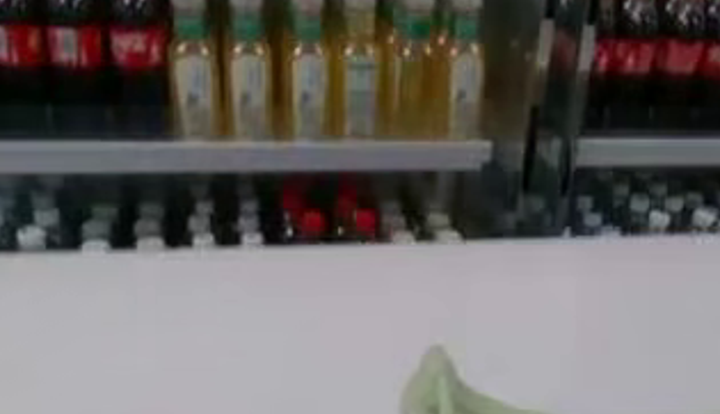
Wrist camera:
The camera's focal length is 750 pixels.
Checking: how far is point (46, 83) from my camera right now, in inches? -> About 37.8in
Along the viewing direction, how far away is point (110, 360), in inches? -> About 17.3in
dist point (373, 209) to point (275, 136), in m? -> About 0.256m
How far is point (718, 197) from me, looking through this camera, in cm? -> About 131.6cm
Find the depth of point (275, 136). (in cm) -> About 103.1cm
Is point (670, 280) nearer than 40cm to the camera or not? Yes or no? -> No
